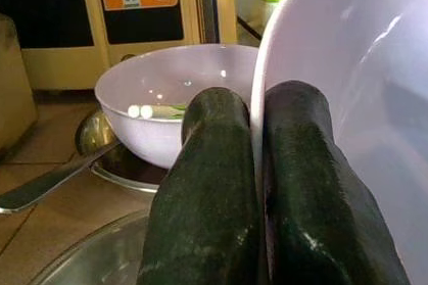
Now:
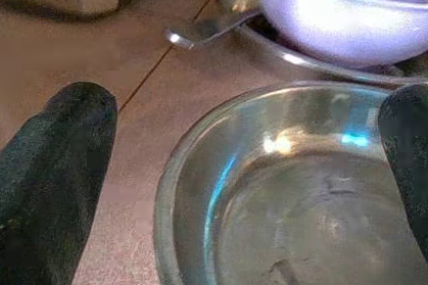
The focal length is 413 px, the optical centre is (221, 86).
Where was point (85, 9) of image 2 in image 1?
out of view
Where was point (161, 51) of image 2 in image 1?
hidden
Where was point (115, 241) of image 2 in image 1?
out of view
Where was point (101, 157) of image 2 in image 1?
on the gripper
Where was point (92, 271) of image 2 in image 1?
out of view
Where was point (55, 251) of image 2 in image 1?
on the gripper
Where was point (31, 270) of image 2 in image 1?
on the gripper
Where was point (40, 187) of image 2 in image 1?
on the gripper
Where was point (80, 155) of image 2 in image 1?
on the gripper
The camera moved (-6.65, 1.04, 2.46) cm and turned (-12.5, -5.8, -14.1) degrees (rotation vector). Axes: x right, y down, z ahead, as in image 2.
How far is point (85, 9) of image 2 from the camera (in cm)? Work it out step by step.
Match in image 1: out of view, so can't triangulate
Estimated depth ≈ 27.1 cm
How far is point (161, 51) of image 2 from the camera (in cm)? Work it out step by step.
Match in image 1: hidden, so can't triangulate
Estimated depth ≈ 26.8 cm
